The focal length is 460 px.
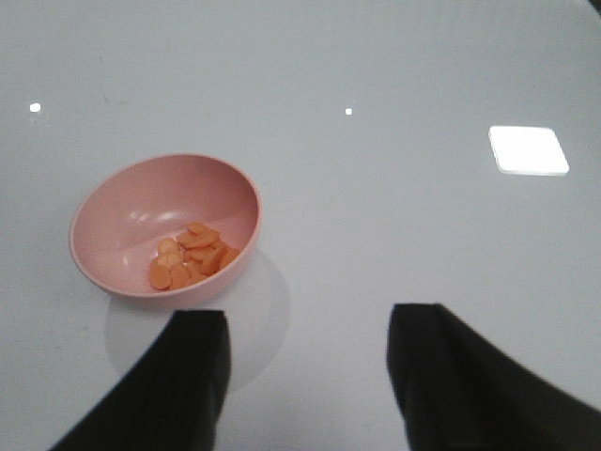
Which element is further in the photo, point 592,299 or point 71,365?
point 592,299

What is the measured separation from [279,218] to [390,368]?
0.291 meters

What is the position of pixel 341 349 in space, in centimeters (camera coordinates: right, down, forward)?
(3.0, 9.4, 32.3)

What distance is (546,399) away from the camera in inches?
3.04

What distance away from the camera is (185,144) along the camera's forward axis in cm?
46.8

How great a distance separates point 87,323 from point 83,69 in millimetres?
352

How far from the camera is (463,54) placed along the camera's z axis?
576 mm

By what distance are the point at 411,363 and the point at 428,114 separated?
43.8 cm

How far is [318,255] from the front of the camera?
0.374 m

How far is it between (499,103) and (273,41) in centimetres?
28.6

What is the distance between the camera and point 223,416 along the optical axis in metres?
0.294

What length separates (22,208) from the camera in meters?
0.413

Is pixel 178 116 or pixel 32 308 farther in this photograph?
pixel 178 116

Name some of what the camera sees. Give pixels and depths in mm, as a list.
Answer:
- pink bowl (123, 236): 342 mm

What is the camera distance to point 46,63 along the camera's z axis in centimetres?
57.1

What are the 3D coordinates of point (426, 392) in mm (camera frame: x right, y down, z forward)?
(25, 34, 90)

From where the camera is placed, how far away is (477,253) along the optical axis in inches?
14.85

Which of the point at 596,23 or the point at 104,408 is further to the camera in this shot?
the point at 596,23
